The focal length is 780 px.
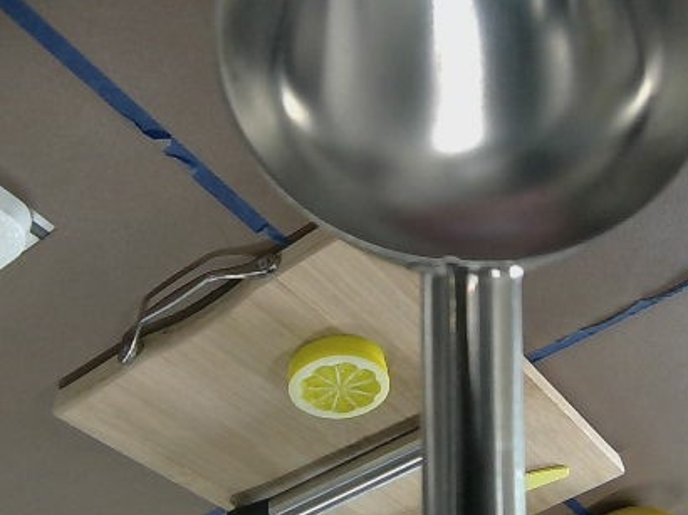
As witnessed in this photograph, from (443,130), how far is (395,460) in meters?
0.410

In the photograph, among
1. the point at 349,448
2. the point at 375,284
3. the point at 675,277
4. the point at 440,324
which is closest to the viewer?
the point at 440,324

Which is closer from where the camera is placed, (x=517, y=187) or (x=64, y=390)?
(x=517, y=187)

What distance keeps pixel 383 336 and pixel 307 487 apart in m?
0.141

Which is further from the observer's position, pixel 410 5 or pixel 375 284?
pixel 375 284

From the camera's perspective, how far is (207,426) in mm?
505

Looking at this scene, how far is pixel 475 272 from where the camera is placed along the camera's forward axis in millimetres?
117

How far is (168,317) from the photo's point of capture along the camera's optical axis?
0.453 m

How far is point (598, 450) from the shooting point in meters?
0.556

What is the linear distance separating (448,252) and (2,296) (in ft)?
1.237

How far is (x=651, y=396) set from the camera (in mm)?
543

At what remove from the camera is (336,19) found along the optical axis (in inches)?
5.26

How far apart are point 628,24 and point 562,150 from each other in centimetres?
2.5

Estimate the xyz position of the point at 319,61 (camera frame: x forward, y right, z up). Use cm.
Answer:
(13.5, -0.4, 3.4)

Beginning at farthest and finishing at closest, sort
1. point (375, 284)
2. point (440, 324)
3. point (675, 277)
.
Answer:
point (675, 277) → point (375, 284) → point (440, 324)

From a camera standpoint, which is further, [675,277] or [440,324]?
[675,277]

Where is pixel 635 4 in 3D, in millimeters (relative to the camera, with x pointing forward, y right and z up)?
(130, 51, 44)

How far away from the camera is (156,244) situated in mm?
423

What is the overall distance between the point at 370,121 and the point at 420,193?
0.016 m

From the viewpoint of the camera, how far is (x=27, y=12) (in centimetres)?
33.3

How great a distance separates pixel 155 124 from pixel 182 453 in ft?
0.796

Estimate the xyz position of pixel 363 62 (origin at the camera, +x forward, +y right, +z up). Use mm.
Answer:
(132, 3, 34)

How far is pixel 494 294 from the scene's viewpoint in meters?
0.115
